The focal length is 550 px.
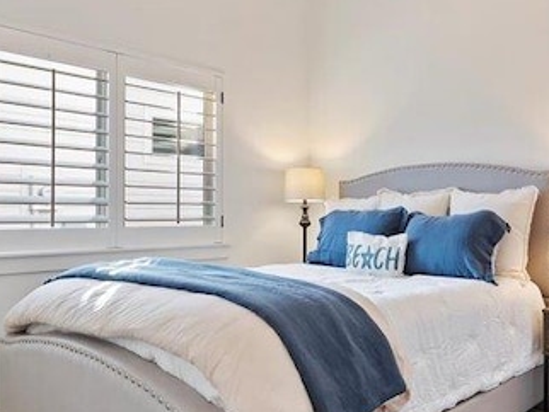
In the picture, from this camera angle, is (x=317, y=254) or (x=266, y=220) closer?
(x=317, y=254)

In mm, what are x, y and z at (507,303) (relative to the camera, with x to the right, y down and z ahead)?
(1096, 464, 2471)

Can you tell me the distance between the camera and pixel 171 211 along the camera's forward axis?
145 inches

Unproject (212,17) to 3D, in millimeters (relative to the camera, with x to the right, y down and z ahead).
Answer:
(-403, -1285, 3926)

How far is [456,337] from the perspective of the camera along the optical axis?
2152mm

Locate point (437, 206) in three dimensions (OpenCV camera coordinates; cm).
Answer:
(96, 1, 316)

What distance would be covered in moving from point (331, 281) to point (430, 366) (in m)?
0.72

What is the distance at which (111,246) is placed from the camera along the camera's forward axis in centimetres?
342

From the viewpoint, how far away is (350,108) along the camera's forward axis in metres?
4.19

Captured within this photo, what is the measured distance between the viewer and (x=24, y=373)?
7.57 feet

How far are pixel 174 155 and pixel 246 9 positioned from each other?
1.25 metres

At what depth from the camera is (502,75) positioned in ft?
10.6

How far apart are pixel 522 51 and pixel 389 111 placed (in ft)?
3.39

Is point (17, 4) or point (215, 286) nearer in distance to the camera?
point (215, 286)

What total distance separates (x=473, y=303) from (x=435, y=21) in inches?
83.7

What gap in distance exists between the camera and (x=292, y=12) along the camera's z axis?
444cm

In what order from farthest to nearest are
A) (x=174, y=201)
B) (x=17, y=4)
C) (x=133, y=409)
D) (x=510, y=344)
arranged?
1. (x=174, y=201)
2. (x=17, y=4)
3. (x=510, y=344)
4. (x=133, y=409)

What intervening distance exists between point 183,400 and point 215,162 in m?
2.54

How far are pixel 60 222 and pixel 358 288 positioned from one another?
1734mm

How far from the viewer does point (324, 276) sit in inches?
111

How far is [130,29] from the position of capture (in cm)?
351

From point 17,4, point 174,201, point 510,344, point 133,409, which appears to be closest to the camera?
point 133,409

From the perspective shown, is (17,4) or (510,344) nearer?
(510,344)
